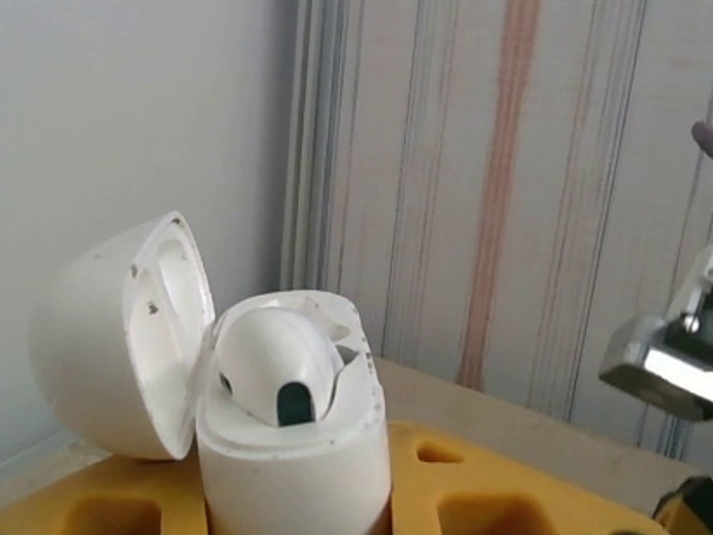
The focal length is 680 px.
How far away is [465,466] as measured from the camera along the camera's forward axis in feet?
0.26

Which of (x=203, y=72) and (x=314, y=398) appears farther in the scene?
(x=203, y=72)

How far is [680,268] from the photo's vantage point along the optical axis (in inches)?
28.25

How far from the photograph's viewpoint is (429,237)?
0.84 meters

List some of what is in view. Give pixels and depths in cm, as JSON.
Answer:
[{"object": "open case", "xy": [288, 492], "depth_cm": 6.5}]

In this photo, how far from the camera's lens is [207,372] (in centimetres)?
7.9

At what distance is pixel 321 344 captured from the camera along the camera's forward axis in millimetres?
75

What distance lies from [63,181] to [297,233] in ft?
1.14

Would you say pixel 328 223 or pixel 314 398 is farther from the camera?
pixel 328 223

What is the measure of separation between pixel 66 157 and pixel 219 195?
0.802 ft

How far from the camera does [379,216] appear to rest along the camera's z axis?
0.87m

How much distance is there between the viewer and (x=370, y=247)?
886 mm

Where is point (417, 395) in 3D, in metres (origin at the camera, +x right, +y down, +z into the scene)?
(0.064, 0.137, 0.759)

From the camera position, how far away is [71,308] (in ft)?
0.22

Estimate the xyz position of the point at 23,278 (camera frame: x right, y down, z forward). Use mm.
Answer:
(-323, 12, 632)

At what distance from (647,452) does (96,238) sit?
1.962ft

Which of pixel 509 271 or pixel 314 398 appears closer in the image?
pixel 314 398

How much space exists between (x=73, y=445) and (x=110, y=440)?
0.61 meters
